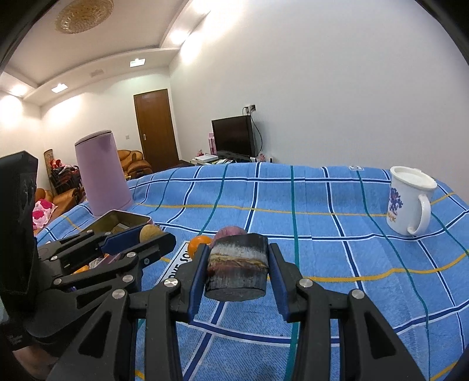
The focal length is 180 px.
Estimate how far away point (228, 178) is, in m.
0.41
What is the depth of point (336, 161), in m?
1.20
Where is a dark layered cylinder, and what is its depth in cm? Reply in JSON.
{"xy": [237, 272], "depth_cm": 8.9}
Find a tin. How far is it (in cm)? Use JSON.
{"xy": [126, 218], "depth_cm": 31.7}
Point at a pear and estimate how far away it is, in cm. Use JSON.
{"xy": [149, 231], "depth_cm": 14.7}
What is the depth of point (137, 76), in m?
3.07
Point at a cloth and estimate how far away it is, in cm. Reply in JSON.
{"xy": [322, 234], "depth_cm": 25.0}
